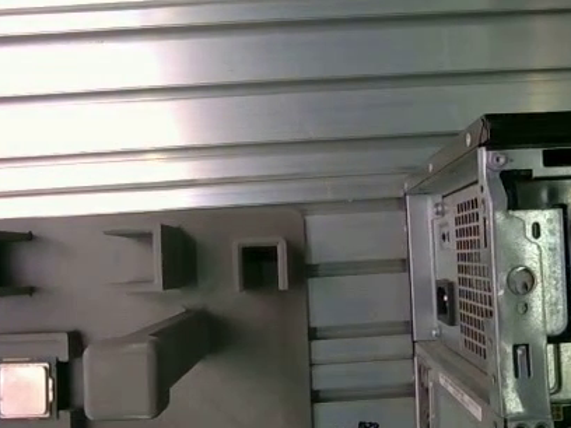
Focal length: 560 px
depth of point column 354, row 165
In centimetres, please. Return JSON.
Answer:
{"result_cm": 35.8}
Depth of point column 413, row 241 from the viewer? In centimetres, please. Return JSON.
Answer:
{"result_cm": 34.3}
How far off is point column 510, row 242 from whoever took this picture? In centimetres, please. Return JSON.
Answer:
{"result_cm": 18.0}
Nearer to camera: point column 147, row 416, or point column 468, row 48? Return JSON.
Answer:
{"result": "point column 147, row 416"}
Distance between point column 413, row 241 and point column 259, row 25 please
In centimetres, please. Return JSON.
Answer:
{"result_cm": 17.2}
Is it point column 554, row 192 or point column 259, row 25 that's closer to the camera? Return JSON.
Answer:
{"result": "point column 554, row 192"}
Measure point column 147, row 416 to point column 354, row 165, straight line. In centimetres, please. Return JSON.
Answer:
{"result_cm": 20.8}
